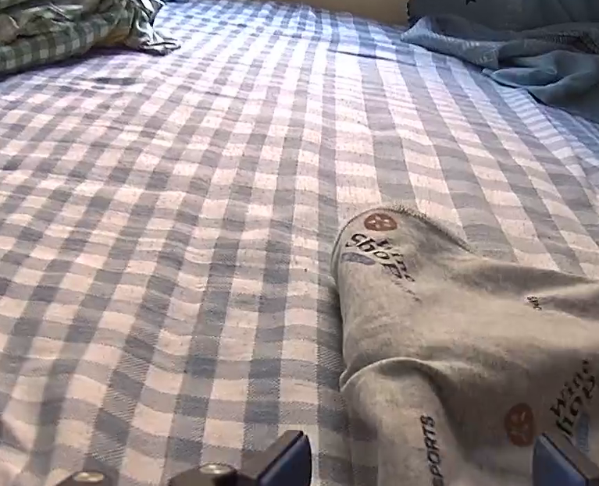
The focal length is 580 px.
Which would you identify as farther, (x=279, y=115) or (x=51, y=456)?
(x=279, y=115)

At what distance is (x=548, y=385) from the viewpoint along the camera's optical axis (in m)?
0.202

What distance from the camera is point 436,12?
1.125m

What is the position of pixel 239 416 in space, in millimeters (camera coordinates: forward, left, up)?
(228, 26, -69)

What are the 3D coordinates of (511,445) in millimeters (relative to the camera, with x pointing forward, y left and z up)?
(187, -74, -72)

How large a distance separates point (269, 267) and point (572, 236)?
0.835ft

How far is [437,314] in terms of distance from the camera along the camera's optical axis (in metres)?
0.217

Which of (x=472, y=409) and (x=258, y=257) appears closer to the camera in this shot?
(x=472, y=409)

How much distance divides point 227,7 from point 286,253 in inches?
31.64

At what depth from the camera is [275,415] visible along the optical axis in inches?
9.08

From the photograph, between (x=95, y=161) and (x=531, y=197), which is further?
(x=531, y=197)

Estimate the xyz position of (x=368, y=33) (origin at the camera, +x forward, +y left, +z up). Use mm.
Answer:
(992, -110, 377)

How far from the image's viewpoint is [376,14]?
1.146 metres

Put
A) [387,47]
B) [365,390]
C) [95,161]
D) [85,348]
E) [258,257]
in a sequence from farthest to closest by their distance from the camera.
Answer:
[387,47], [95,161], [258,257], [85,348], [365,390]

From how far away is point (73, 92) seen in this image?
52.6 centimetres

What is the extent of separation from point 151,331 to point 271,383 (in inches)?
2.47

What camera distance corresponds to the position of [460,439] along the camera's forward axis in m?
0.177

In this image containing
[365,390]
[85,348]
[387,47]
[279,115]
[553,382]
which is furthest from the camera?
[387,47]

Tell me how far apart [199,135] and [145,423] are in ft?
0.986

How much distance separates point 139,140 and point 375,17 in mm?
847

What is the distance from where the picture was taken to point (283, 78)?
652mm

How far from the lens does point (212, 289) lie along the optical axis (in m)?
0.299

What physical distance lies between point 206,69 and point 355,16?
1.920ft
